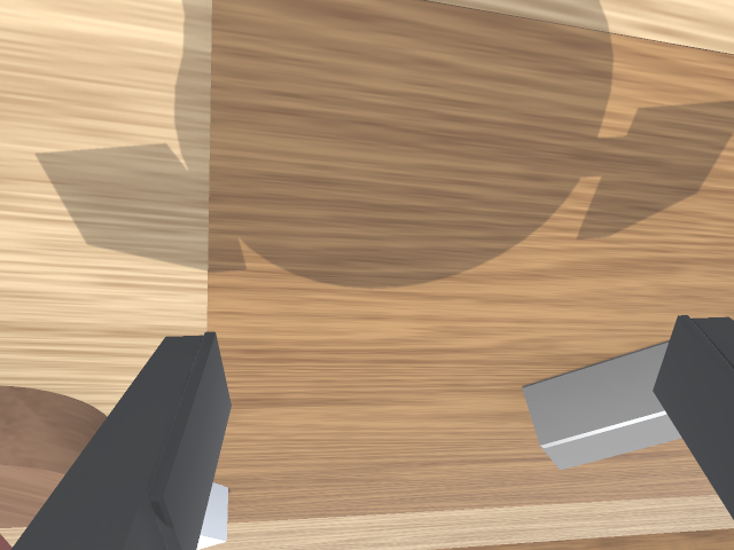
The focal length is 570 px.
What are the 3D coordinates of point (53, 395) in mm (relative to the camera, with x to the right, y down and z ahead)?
(-95, 37, 172)

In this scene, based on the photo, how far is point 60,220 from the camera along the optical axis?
0.118m

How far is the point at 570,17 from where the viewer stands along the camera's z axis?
96 mm

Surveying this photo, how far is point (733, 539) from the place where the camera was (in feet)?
2.469

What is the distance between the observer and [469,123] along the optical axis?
110 millimetres

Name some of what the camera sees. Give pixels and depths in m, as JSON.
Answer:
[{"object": "block", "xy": [601, 409], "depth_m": 0.190}, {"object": "cylinder", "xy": [38, 447], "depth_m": 0.162}]

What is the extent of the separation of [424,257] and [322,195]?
0.034m

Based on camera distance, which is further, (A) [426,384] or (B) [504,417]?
(B) [504,417]

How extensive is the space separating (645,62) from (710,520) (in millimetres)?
462

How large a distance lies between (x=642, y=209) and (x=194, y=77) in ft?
0.345

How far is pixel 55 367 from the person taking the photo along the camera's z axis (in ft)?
0.530

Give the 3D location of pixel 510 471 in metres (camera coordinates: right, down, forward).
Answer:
(0.072, 0.098, 0.285)

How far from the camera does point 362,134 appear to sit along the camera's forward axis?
109 millimetres

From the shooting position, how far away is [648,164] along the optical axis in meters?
0.125

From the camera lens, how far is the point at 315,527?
1.068 ft

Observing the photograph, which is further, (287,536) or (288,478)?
(287,536)

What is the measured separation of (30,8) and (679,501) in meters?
0.435

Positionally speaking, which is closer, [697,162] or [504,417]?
[697,162]
